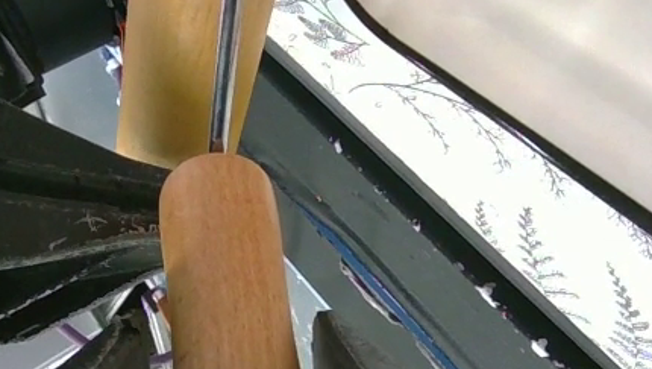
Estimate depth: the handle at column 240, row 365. About 0.119 m
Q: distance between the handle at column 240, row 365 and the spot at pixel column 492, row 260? About 0.148 m
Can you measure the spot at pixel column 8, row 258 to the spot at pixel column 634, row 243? About 0.165 m
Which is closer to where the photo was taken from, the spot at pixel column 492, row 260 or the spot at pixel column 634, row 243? The spot at pixel column 634, row 243
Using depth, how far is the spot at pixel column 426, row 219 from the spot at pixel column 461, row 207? About 0.024 m
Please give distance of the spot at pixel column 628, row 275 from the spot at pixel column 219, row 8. About 0.138 m
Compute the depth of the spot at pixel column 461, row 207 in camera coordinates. About 0.245 m
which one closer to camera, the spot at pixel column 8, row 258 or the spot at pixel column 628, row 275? The spot at pixel column 8, row 258
